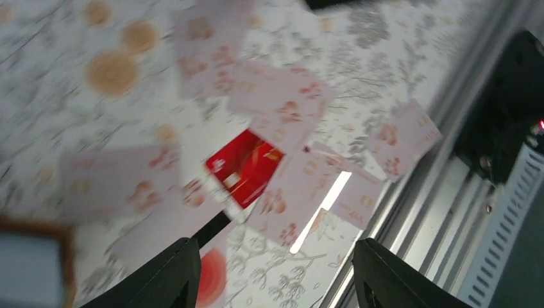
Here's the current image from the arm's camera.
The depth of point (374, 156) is 28.3 centimetres.
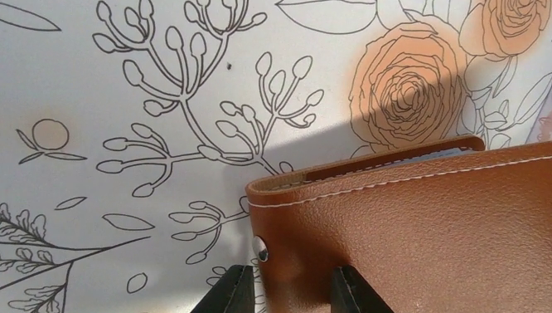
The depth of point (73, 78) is 7.4 centimetres.
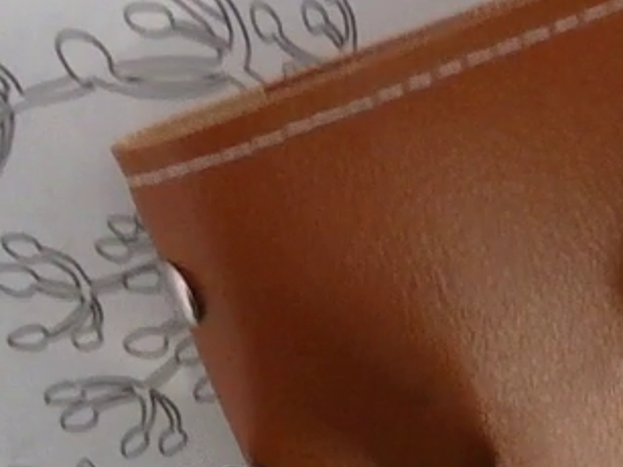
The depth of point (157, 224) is 8.6 centimetres.
